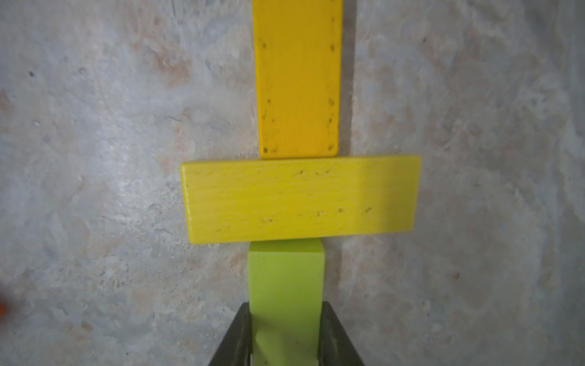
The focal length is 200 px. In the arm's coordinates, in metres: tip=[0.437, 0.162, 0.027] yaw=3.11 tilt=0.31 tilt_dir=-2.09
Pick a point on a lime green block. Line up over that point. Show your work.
Lime green block: pixel (285, 263)
Going straight down, the gripper lands at: (284, 311)
Error right in the image ≈ -0.002 m
Error up in the image ≈ 0.028 m
Image right, in the arm's axes = (cos(yaw), sin(yaw)) = (cos(3.11), sin(3.11)) = (-1.000, 0.032)
Image up, in the arm's axes = (-sin(yaw), cos(yaw)) = (-0.032, -1.000)
Move = error right × image right + error up × image up = -0.002 × (-1.000, 0.032) + 0.028 × (-0.032, -1.000) = (0.001, -0.028) m
Target = tip + move = (0.437, 0.162) + (0.001, -0.028) = (0.438, 0.134) m
Length of the move = √(0.001² + (-0.028)²) = 0.028 m
Lined up before moving (within 0.02 m)? 0.028 ≥ 0.02, so no
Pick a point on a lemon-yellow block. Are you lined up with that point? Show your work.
Lemon-yellow block: pixel (248, 200)
Going straight down, the gripper lands at: (284, 311)
Error right in the image ≈ -0.015 m
Error up in the image ≈ 0.051 m
Image right, in the arm's axes = (cos(yaw), sin(yaw)) = (cos(3.11), sin(3.11)) = (-1.000, 0.032)
Image up, in the arm's axes = (-sin(yaw), cos(yaw)) = (-0.032, -1.000)
Move = error right × image right + error up × image up = -0.015 × (-1.000, 0.032) + 0.051 × (-0.032, -1.000) = (0.013, -0.051) m
Target = tip + move = (0.437, 0.162) + (0.013, -0.051) = (0.450, 0.111) m
Length of the move = √(0.013² + (-0.051)²) = 0.053 m
Lined up (within 0.02 m)? 0.053 ≥ 0.02, so no
